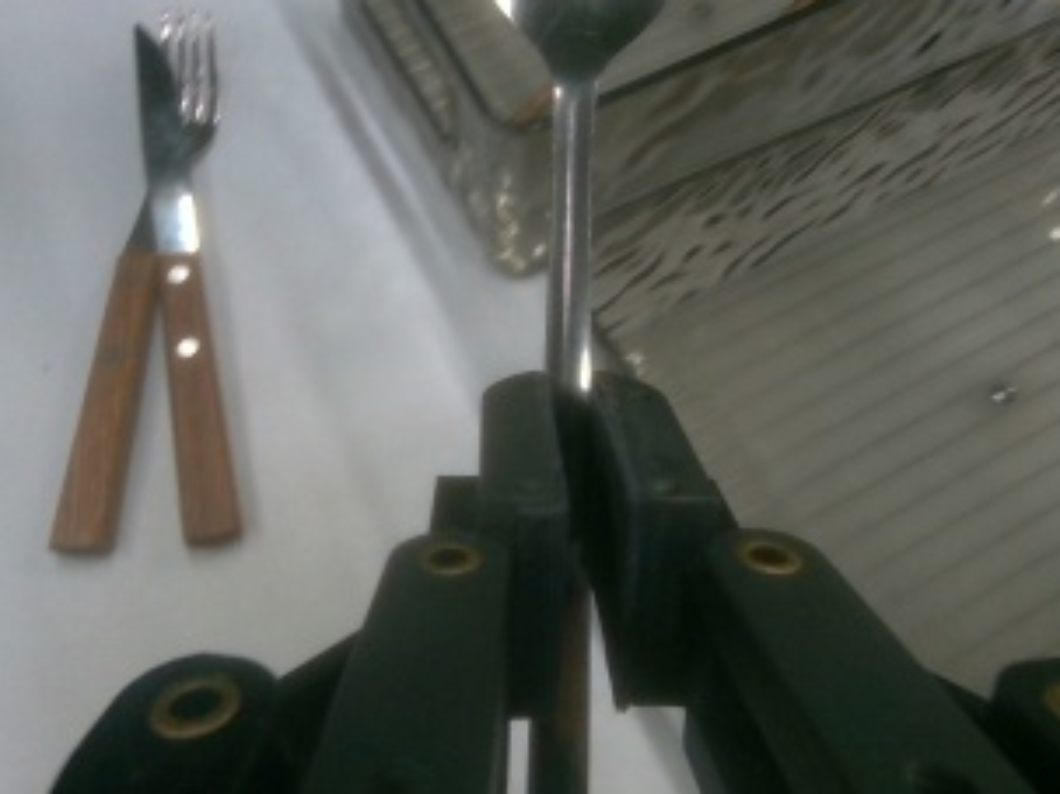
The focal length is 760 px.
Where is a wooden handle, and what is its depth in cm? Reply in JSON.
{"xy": [89, 498], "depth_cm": 22.2}
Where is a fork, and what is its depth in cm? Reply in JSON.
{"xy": [159, 274], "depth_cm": 25.0}
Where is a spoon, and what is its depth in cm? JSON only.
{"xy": [578, 5], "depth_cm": 8.5}
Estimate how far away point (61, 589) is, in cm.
22.2
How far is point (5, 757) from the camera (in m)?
0.205
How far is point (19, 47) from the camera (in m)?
0.300
